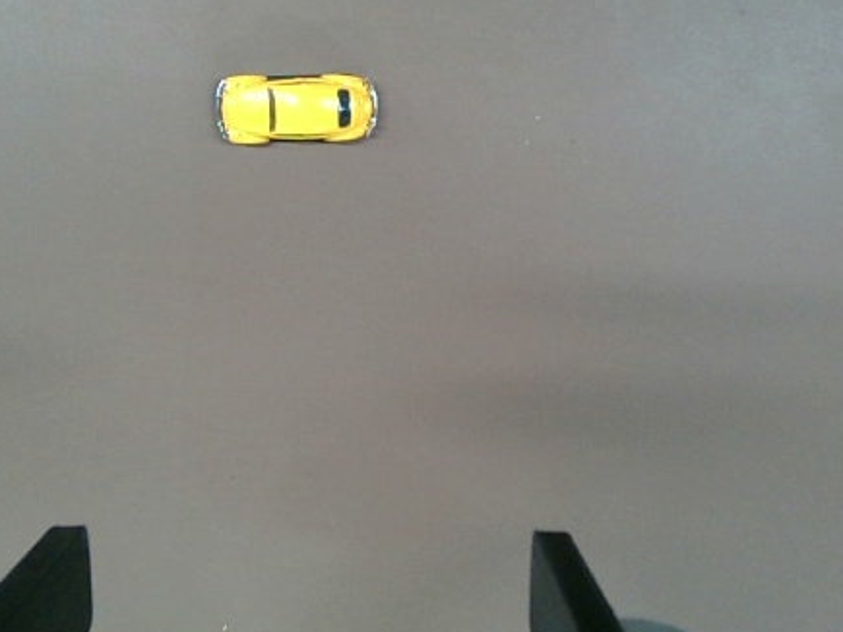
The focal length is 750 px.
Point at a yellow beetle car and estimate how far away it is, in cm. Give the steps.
Location: (260, 107)
Endpoints: (218, 111), (376, 107)
Size in the image = √((376 - 218)² + (111 - 107)²) = 158 px
True size ≈ 11.1 cm
Depth = focal length · true size / size in the image = 750 · 11.1 / 158 = 52.7 cm
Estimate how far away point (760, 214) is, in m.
0.571
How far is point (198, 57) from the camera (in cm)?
53.5
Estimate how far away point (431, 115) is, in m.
0.549
